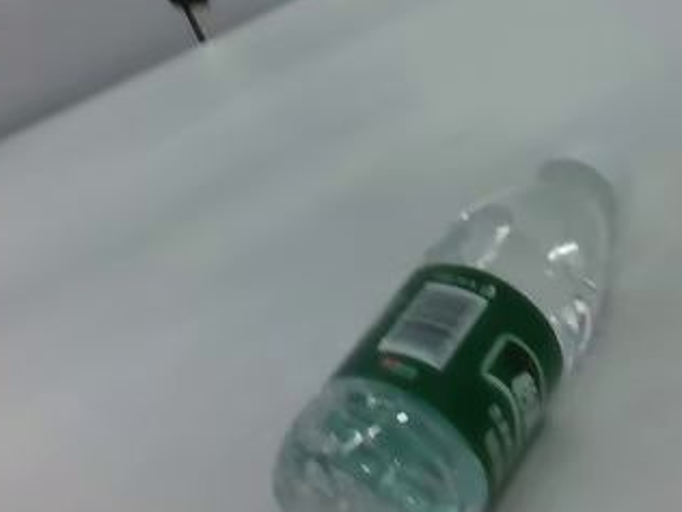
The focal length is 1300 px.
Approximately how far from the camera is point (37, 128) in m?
0.82

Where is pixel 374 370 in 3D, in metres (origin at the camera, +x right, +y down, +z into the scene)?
(0.010, 0.032, 0.373)

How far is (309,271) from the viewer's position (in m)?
0.55

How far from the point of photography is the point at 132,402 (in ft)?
1.71

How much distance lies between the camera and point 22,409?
1.809ft

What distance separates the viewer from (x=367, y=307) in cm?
51.2

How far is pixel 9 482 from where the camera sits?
511 millimetres

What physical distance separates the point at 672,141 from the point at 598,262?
4.65 inches

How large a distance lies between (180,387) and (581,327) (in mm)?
176

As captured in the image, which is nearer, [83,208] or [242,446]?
[242,446]

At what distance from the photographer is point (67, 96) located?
855mm

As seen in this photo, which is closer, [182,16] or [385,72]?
[385,72]

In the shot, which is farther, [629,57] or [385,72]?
[385,72]

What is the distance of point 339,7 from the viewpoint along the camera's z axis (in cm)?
80.1

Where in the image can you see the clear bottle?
[456, 392]

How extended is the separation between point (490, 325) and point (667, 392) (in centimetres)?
6.7

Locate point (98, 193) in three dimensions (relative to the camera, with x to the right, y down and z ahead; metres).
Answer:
(-0.128, -0.034, 0.704)

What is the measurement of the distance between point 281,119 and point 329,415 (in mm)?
349
